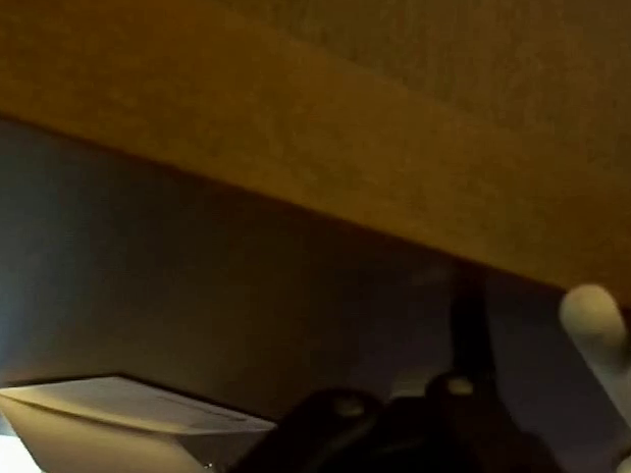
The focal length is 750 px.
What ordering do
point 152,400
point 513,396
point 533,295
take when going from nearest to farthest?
point 533,295
point 513,396
point 152,400

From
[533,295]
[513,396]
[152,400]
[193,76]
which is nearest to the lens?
[193,76]

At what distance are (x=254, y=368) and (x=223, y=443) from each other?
0.125 metres

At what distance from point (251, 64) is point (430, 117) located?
0.038 meters

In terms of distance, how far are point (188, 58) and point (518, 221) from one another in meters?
0.072

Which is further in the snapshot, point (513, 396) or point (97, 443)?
point (97, 443)

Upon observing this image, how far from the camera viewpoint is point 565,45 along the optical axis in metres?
0.178

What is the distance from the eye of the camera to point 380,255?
0.147 metres

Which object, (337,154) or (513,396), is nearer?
(337,154)

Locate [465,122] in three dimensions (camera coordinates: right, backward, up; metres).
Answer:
(0.032, -0.156, 0.024)

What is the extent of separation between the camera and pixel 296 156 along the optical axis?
5.31 inches

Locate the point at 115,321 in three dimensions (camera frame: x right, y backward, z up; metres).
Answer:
(-0.051, -0.203, -0.022)

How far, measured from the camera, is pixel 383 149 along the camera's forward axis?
5.67 inches

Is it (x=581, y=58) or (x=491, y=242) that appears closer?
(x=491, y=242)

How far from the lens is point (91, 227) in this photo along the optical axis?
5.87 inches

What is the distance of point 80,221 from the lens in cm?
14.7

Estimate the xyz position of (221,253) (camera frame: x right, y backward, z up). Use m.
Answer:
(-0.018, -0.154, -0.003)

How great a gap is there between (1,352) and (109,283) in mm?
79

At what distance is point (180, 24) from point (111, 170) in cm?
2.8

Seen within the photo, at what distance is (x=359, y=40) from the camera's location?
149 mm

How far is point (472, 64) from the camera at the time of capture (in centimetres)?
16.2

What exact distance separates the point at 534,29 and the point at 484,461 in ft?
0.383

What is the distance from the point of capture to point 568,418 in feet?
0.860
